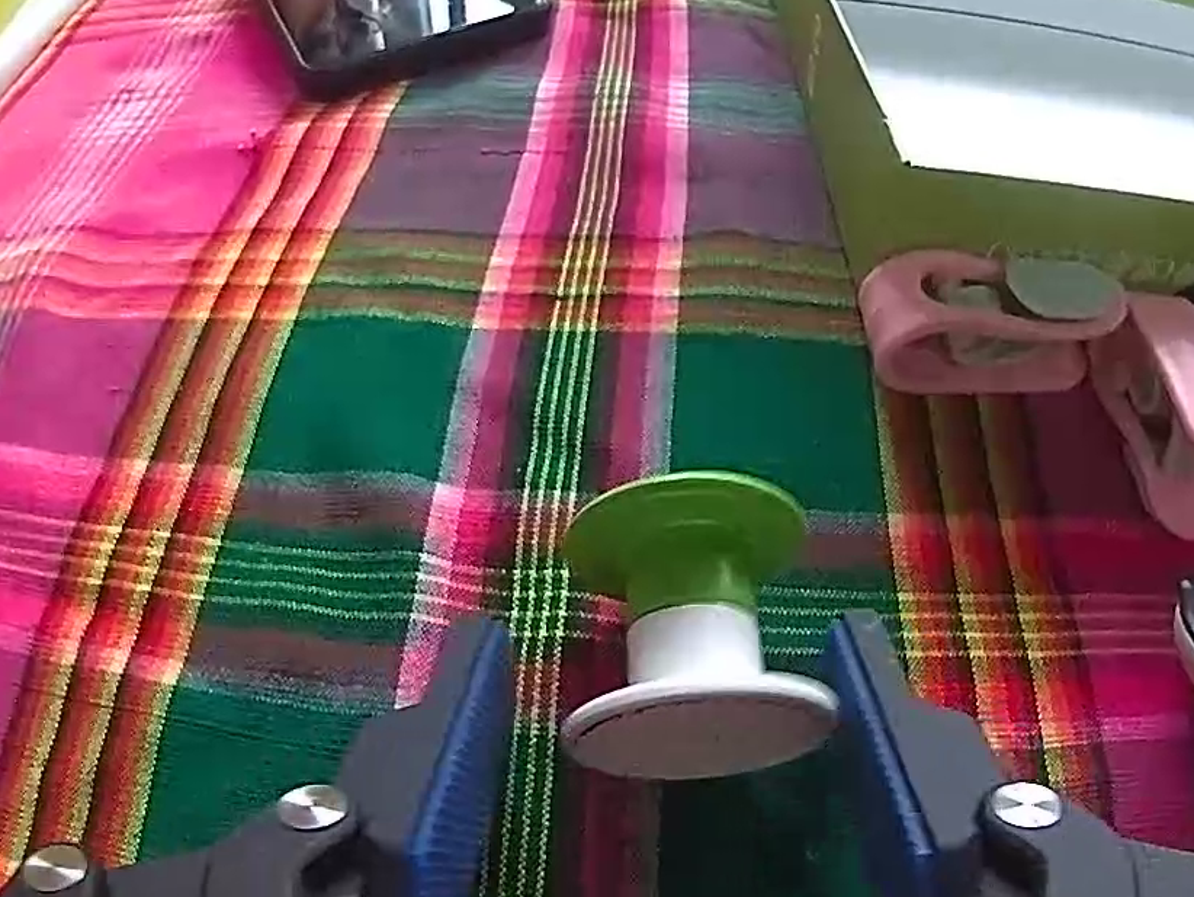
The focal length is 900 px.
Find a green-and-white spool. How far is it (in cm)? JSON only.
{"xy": [695, 625], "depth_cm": 10.5}
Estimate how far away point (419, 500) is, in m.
0.14
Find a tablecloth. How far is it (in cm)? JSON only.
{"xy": [256, 317], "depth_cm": 16.7}
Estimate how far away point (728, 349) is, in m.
0.17
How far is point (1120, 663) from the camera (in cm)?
12.9
